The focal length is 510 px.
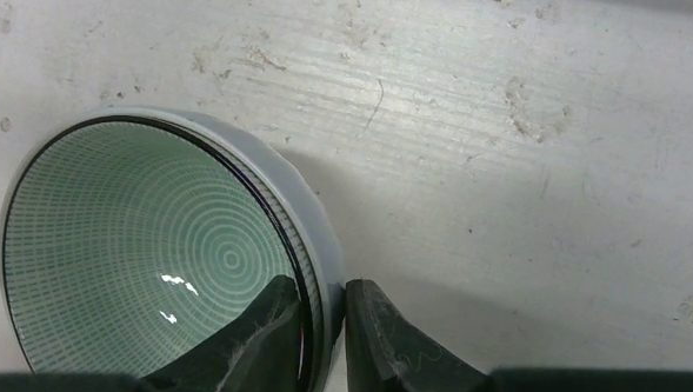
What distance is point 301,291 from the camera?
0.125m

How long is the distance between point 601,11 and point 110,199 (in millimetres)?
177

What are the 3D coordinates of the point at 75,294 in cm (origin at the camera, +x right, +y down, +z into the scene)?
(-9.3, 3.4, 17.0)

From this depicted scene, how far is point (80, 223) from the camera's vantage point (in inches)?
6.60

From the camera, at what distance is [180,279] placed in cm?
18.5

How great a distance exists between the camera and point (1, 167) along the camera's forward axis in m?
0.245

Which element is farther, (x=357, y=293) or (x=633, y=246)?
(x=633, y=246)

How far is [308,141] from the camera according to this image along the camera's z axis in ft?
0.672

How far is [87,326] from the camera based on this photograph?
171mm

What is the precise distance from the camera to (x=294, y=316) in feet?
0.387

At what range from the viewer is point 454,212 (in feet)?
0.627

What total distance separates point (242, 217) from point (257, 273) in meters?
0.021

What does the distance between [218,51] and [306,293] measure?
0.425ft

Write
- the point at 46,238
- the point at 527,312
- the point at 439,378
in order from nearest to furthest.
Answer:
1. the point at 439,378
2. the point at 46,238
3. the point at 527,312

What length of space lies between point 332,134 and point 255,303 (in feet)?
0.321

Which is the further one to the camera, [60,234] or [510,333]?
[510,333]

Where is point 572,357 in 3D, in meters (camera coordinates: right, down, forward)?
(0.081, 0.058, 0.182)

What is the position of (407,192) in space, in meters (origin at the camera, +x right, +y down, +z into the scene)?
(0.023, -0.001, 0.195)

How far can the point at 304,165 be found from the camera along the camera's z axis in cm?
20.6

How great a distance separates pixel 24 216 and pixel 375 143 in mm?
123

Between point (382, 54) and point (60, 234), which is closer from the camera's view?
point (60, 234)

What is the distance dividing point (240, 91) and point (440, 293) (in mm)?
114

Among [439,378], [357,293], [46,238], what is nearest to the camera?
[439,378]
